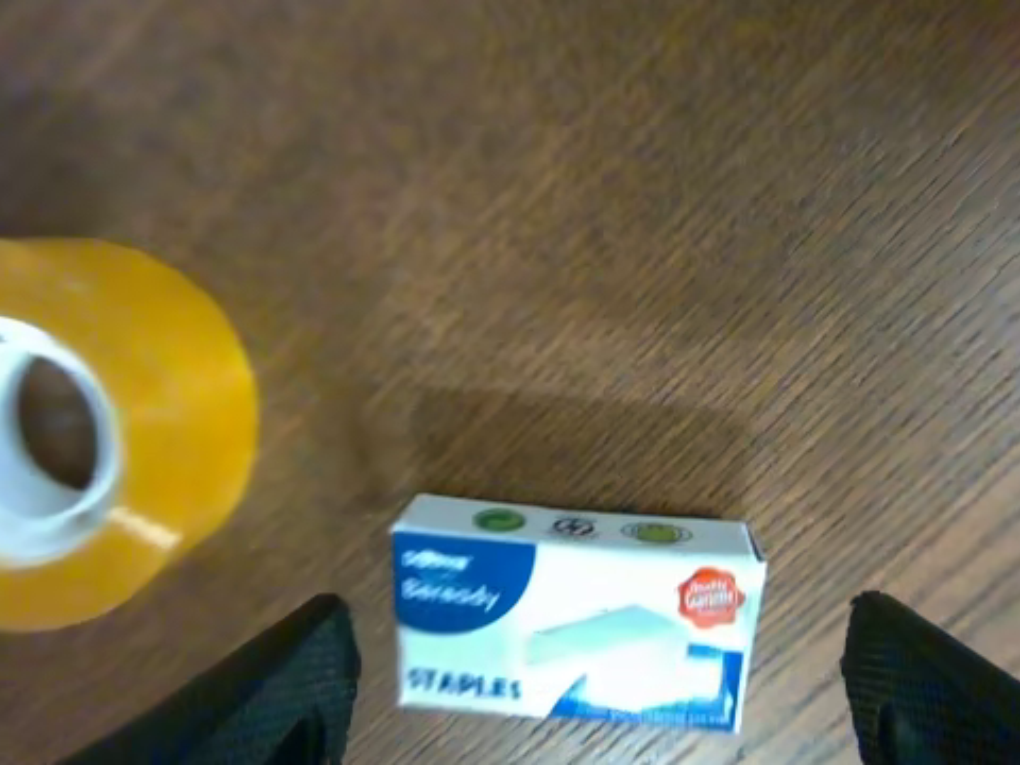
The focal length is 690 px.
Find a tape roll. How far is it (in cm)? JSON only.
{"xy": [47, 549], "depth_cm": 9.7}
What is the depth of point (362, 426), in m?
0.109
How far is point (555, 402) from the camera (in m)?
0.107
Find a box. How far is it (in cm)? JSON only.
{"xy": [576, 615], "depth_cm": 9.6}
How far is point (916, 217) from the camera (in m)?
0.098
